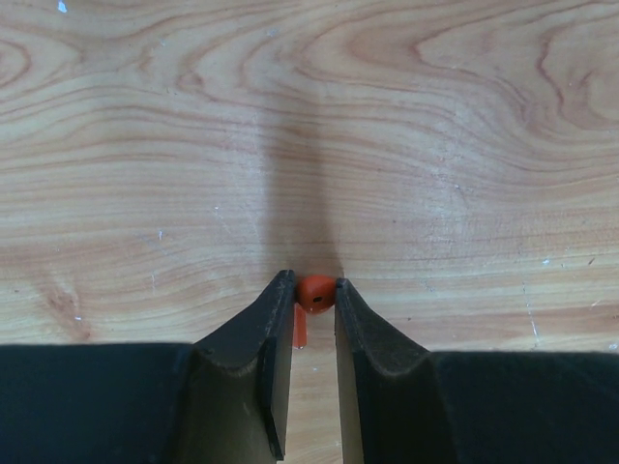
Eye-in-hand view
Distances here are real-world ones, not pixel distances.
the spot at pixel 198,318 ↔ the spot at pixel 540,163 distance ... 15 cm.
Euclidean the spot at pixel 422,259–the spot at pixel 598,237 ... 7 cm.
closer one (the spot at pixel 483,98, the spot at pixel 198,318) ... The spot at pixel 483,98.
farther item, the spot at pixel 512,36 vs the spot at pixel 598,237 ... The spot at pixel 598,237.
